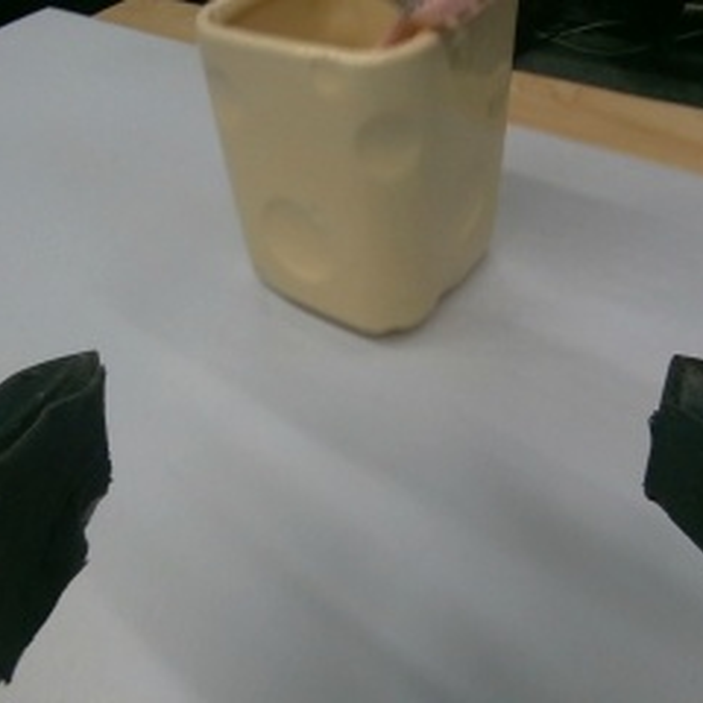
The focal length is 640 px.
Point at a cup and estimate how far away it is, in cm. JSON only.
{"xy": [361, 124], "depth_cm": 17.3}
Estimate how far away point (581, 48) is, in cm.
168.2
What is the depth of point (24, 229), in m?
0.323
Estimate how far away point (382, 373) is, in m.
0.232
